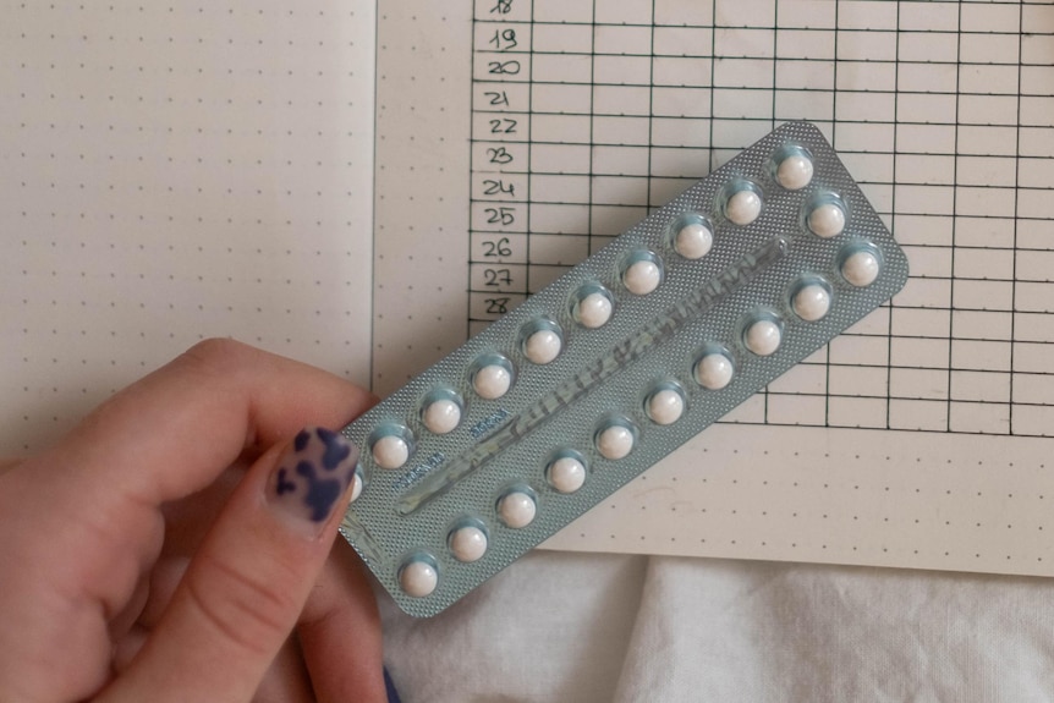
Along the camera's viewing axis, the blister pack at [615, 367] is 0.22 meters out.
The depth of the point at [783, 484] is 0.23 meters.
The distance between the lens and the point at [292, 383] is 0.22 meters.
